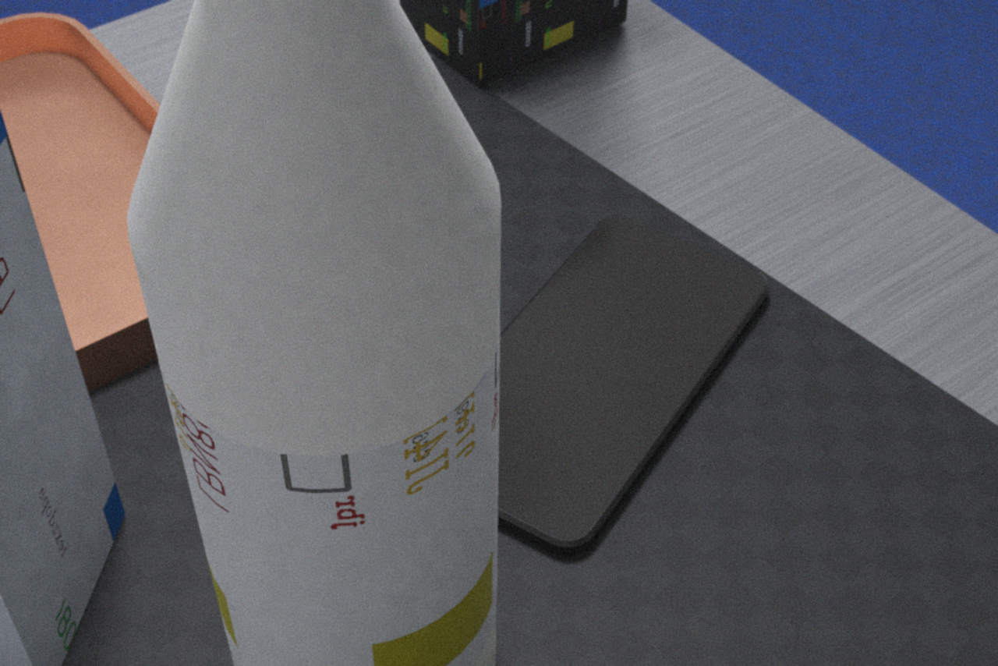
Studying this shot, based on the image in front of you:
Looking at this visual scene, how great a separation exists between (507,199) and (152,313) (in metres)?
0.306

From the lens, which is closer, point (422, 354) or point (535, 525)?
point (422, 354)

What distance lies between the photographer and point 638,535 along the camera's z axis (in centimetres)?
45.1

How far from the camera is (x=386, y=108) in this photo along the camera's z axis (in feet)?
0.807

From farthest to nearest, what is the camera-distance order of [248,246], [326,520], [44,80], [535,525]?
[44,80]
[535,525]
[326,520]
[248,246]

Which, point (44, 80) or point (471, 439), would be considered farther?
point (44, 80)

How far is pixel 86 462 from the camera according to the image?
1.365 ft

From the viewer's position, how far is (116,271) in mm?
533

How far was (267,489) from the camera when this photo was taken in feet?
0.956

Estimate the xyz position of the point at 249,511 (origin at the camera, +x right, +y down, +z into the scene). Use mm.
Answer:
(-55, 39, 300)

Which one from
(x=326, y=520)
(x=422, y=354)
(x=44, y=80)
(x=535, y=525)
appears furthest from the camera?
(x=44, y=80)

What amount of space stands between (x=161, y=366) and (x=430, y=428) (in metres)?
0.061

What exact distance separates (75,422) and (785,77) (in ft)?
4.643

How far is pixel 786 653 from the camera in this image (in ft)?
1.380

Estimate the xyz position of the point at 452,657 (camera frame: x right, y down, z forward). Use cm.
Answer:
(-1.2, 8.4, 35.7)

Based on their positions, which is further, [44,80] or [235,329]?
[44,80]

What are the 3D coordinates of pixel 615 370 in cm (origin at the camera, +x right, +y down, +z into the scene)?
(4.2, 1.3, 49.1)

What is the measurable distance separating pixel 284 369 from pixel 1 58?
1.418 feet

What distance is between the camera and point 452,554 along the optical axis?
1.067 feet

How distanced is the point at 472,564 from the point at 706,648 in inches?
4.57

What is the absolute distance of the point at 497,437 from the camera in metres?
0.331

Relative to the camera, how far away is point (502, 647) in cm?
42.1

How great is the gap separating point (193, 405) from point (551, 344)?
231 millimetres
